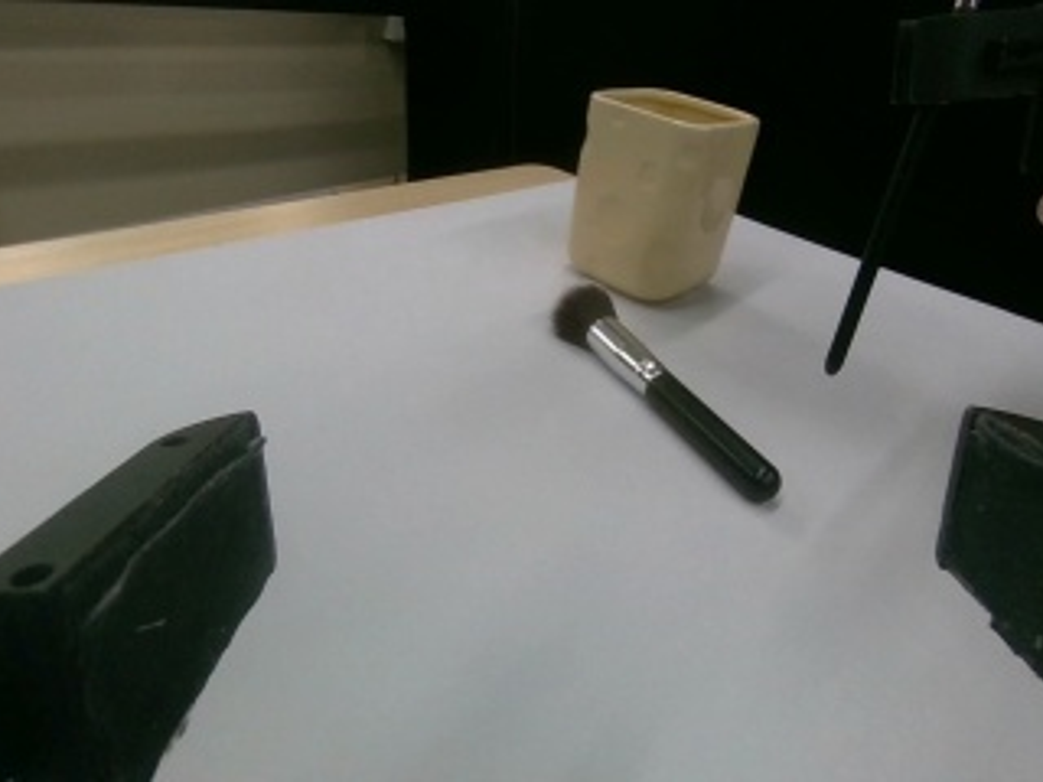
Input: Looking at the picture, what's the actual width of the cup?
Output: about 9.6 centimetres
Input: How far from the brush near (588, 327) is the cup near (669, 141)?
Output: about 11.1 centimetres
